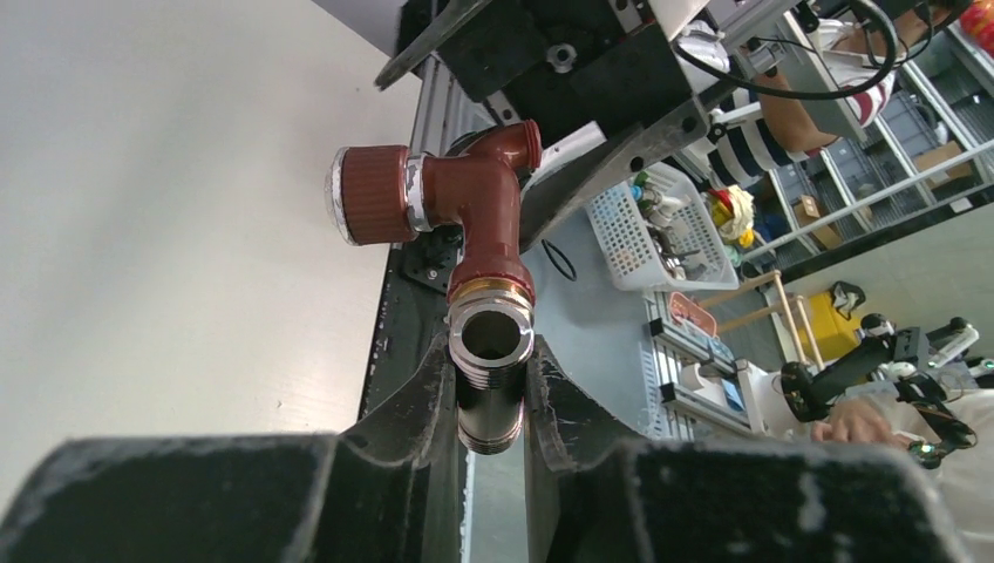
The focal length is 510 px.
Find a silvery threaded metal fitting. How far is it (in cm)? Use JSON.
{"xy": [491, 316], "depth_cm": 12.9}
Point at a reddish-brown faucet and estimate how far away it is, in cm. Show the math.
Position in the image: (399, 194)
Edge pixels: (329, 203), (519, 211)
Span in pixels = sqrt((519 - 329)**2 + (211 - 203)**2) = 190 px
Actual span ~ 7.0 cm
Depth = focal length * actual span / span in pixels = 510 * 7.0 / 190 = 18.8 cm
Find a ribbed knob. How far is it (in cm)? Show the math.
Position in the image: (370, 167)
Edge pixels: (367, 148), (375, 243)
Span in pixels = sqrt((375 - 367)**2 + (243 - 148)**2) = 95 px
Actual span ~ 3.5 cm
Depth = focal length * actual span / span in pixels = 510 * 3.5 / 95 = 18.8 cm
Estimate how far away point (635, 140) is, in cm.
24.9
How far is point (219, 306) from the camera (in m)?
0.410
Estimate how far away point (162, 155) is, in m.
0.430
